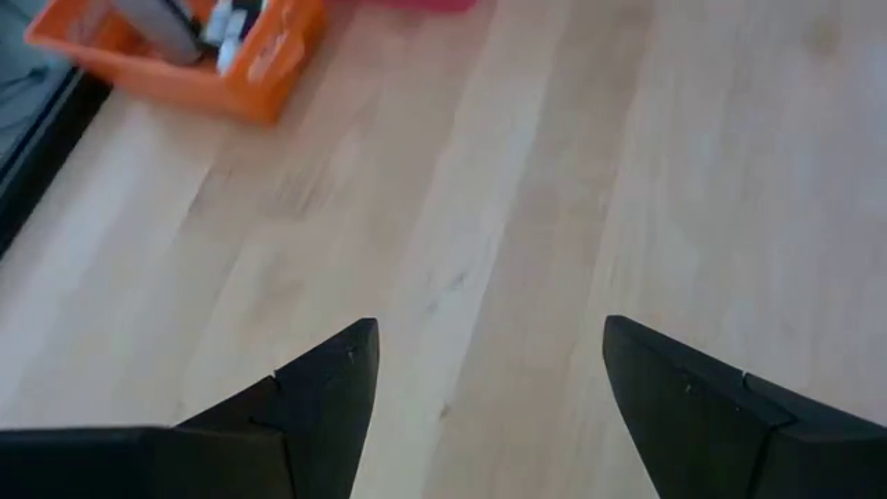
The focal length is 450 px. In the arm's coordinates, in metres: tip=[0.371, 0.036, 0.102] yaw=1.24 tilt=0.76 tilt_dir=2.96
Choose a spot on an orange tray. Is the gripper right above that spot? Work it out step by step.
Orange tray: pixel (78, 27)
Where the gripper would land: (502, 384)
Error right in the picture ≈ -0.253 m
Error up in the picture ≈ 0.214 m
Picture right, in the arm's axes = (cos(yaw), sin(yaw)) = (cos(1.24), sin(1.24)) = (0.325, 0.946)
Picture up, in the arm's axes = (-sin(yaw), cos(yaw)) = (-0.946, 0.325)
Move = error right × picture right + error up × picture up = -0.253 × (0.325, 0.946) + 0.214 × (-0.946, 0.325) = (-0.285, -0.170) m
Goal = tip + move = (0.371, 0.036) + (-0.285, -0.170) = (0.086, -0.134) m
Length of the move = √((-0.285)² + (-0.170)²) = 0.332 m
Lined up (within 0.02 m)? 0.332 ≥ 0.02, so no
